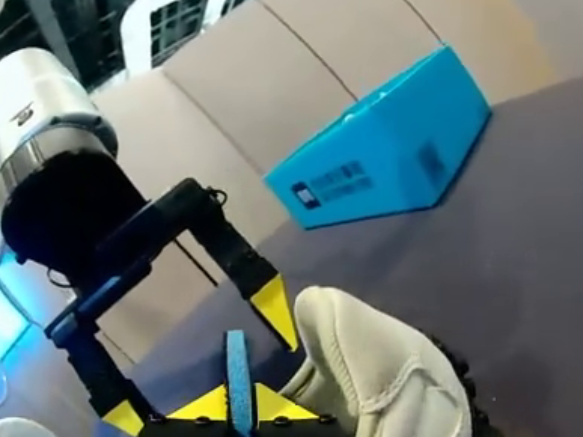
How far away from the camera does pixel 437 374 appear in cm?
8.7

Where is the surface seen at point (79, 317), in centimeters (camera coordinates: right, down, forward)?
(-12.1, 5.3, 14.5)

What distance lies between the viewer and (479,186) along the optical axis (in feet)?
1.070

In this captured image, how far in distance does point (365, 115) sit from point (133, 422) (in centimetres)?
36.0

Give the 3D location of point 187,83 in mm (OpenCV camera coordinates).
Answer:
(-623, -886, 1829)

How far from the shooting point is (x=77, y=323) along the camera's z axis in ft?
0.465

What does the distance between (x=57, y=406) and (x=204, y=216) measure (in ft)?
6.556

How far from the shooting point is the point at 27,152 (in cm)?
10.1

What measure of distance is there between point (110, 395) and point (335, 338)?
0.129 meters

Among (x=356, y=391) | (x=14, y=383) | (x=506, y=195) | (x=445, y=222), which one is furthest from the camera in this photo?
(x=14, y=383)

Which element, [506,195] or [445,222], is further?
[445,222]

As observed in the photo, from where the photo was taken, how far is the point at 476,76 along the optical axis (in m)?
1.807

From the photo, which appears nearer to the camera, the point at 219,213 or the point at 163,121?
the point at 219,213

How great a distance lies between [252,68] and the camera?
6.099 feet

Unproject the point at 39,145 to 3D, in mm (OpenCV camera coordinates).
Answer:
(-106, -38, 104)

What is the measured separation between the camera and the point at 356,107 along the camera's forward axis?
2.364ft

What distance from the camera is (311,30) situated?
1.840 meters

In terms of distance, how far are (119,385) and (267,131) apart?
1.918 m

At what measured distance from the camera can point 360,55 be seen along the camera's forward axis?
187.4cm

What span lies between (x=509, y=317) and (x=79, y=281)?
0.887 feet

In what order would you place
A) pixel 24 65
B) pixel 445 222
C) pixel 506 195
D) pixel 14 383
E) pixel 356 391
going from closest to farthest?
pixel 356 391 → pixel 24 65 → pixel 506 195 → pixel 445 222 → pixel 14 383

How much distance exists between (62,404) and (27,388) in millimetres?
244

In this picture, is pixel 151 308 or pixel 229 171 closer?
pixel 151 308
